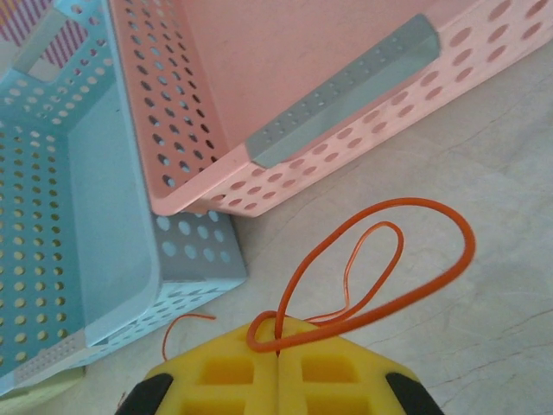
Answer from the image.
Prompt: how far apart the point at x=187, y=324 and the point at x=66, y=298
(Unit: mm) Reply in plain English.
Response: The 3D distance between the point at x=187, y=324 and the point at x=66, y=298 comes to 142 millimetres.

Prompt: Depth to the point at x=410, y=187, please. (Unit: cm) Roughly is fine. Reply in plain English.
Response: The z-distance from the camera to the point at x=410, y=187 is 18 centimetres.

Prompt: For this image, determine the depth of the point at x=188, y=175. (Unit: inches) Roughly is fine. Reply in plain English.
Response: From the lens, the point at x=188, y=175 is about 8 inches away.

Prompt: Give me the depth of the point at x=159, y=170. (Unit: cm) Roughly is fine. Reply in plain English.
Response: From the lens, the point at x=159, y=170 is about 18 centimetres away.

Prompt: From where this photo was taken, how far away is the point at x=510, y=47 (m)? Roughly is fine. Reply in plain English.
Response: Seen from the camera, the point at x=510, y=47 lies at a depth of 0.15 metres.

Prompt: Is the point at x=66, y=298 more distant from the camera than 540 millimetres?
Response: nope

